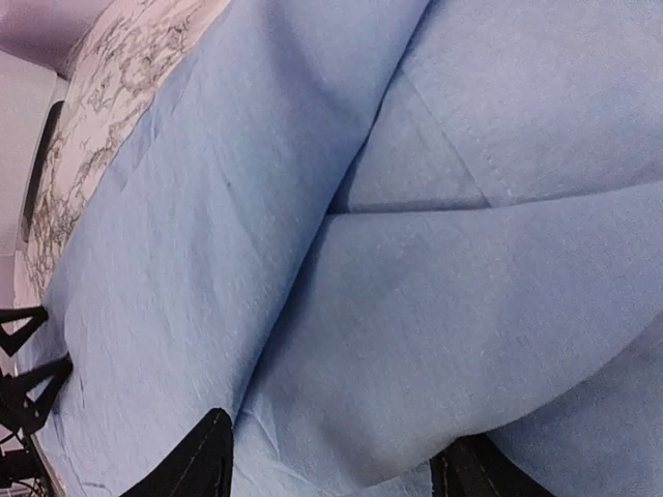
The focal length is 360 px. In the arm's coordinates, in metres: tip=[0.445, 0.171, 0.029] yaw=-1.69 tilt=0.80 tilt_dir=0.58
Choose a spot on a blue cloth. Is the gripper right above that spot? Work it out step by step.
Blue cloth: at (478, 142)
Where the gripper would land: (350, 413)
Error right in the picture ≈ 0.043 m
Error up in the picture ≈ 0.082 m
Picture right, in the arm's axes = (cos(yaw), sin(yaw)) = (cos(-1.69), sin(-1.69)) = (-0.119, -0.993)
Picture up, in the arm's axes = (-sin(yaw), cos(yaw)) = (0.993, -0.119)
Move = error right × picture right + error up × picture up = 0.043 × (-0.119, -0.993) + 0.082 × (0.993, -0.119) = (0.076, -0.052) m
New position = tip + move = (0.445, 0.171) + (0.076, -0.052) = (0.521, 0.119) m
Distance to move = √(0.076² + (-0.052)²) = 0.092 m
Lined up (within 0.02 m)? 0.092 ≥ 0.02, so no
